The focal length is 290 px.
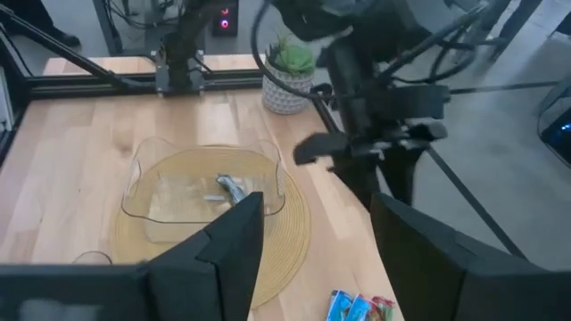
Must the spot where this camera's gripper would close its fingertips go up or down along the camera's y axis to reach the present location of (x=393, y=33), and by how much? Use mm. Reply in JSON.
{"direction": "up", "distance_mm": 140}

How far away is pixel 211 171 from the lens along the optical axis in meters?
0.625

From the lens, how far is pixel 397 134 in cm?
31.4

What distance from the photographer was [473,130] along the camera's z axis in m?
2.427

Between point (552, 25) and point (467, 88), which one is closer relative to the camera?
point (467, 88)

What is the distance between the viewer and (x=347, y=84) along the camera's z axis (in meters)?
0.319

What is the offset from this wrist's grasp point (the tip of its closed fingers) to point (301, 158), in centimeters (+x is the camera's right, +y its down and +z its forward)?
(0.6, -2.0, 19.1)

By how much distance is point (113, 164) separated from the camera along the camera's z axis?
59.9cm

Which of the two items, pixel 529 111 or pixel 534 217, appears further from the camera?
pixel 529 111

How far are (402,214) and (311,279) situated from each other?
46.6cm

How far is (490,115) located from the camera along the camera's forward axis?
102.93 inches

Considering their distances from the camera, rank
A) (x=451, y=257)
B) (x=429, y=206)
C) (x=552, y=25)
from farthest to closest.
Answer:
(x=552, y=25)
(x=429, y=206)
(x=451, y=257)

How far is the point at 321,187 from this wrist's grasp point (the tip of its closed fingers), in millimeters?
543

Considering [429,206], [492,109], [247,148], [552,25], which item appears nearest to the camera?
[247,148]

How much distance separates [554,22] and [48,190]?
5.565 metres

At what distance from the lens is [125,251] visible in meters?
0.484

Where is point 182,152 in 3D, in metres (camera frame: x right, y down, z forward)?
(-0.232, -0.017, 0.650)

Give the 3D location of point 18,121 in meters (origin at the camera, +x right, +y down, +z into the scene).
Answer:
(-0.596, -0.084, 0.636)

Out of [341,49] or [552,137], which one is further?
[552,137]

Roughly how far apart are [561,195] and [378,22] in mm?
2639

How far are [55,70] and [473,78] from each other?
11.493 ft

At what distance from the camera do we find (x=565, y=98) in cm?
270.9

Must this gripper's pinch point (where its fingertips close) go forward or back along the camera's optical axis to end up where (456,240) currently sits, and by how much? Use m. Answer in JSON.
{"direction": "back", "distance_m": 0.041}

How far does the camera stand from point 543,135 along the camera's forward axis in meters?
2.489

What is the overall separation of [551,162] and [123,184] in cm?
300.3

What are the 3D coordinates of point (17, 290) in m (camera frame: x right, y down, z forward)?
(-0.031, 0.015, 0.033)

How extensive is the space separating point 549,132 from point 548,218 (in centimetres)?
98.9
